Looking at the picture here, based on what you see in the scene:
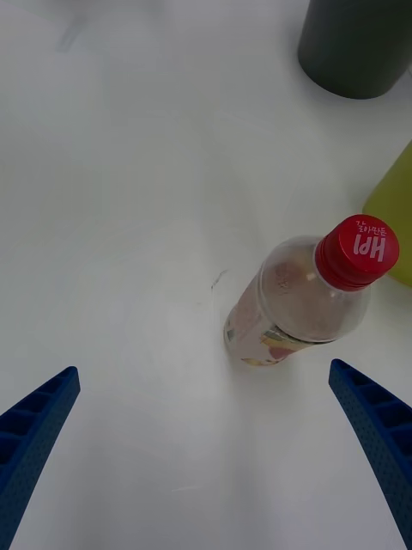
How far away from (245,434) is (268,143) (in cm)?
34.0

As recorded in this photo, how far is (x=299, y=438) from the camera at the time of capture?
0.307 m

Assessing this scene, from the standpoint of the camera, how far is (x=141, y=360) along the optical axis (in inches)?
12.17

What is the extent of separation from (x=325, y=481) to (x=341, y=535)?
41 mm

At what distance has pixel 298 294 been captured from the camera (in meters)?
0.182

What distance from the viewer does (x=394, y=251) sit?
0.148 m

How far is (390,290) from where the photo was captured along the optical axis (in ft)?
1.215

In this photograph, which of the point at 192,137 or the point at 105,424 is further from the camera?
the point at 192,137

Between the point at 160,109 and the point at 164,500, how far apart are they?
0.423 metres

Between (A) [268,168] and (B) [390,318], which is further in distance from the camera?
(A) [268,168]

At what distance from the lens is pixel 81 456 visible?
0.273 meters

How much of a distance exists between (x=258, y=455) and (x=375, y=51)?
0.481 metres

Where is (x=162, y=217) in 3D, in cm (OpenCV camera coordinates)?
(-4.3, -6.5, 36.8)

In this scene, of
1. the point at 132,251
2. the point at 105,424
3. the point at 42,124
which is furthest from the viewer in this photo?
the point at 42,124

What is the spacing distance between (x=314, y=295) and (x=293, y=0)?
1.947 feet

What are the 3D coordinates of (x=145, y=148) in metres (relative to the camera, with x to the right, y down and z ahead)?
(-0.067, -0.153, 0.398)

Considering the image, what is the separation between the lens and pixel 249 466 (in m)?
0.292

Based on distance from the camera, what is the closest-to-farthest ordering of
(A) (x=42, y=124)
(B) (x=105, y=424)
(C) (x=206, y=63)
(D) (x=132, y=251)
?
1. (B) (x=105, y=424)
2. (D) (x=132, y=251)
3. (A) (x=42, y=124)
4. (C) (x=206, y=63)

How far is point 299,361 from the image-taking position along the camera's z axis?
0.333 metres

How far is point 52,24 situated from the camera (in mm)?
452

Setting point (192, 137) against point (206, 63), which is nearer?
point (192, 137)

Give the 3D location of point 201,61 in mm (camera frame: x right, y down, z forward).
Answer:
(-2, -303, 468)

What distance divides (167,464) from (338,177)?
0.376 metres
